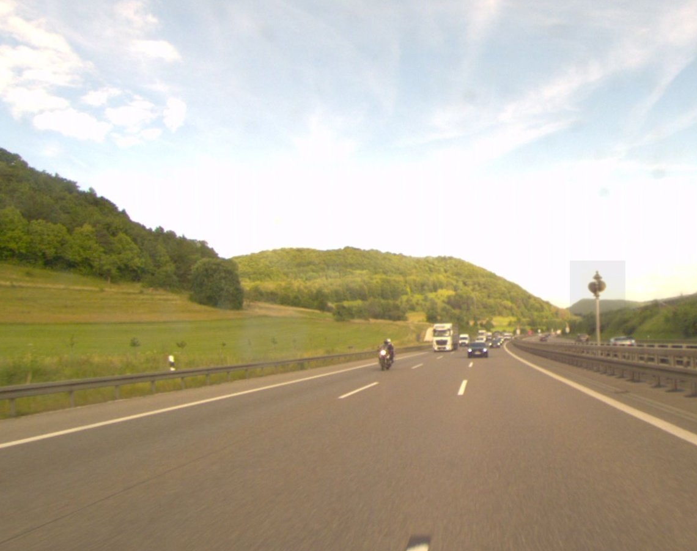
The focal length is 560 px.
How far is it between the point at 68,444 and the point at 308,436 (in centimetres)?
421

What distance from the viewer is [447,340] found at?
7551cm

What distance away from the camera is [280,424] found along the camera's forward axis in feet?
39.6

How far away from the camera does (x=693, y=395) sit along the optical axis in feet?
40.0

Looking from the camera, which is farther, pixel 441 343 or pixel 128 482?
pixel 441 343

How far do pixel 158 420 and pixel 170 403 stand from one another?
4342mm

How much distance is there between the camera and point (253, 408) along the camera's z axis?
15.5 m

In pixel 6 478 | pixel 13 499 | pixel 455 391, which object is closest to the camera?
pixel 13 499

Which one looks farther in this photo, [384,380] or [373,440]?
[384,380]

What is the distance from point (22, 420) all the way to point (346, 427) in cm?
930

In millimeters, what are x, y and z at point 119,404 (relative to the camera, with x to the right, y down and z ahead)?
(-6579, 4018, 18663)

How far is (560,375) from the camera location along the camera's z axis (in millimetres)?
22766

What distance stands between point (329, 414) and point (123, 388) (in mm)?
11861

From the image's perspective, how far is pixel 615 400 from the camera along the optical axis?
42.0 feet

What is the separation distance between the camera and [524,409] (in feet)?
39.4

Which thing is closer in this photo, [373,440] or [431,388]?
[373,440]

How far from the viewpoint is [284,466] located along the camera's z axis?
25.8 ft

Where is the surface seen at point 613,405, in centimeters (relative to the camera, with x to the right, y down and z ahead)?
(625, 301, 1182)

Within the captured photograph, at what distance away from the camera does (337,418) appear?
12.4m

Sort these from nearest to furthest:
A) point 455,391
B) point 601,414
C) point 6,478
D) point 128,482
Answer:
point 128,482
point 6,478
point 601,414
point 455,391

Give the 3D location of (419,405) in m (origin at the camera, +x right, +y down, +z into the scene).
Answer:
(1.93, 3.37, 14.21)

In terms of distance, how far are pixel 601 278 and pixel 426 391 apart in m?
11.6

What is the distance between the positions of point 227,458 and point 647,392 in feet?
36.6
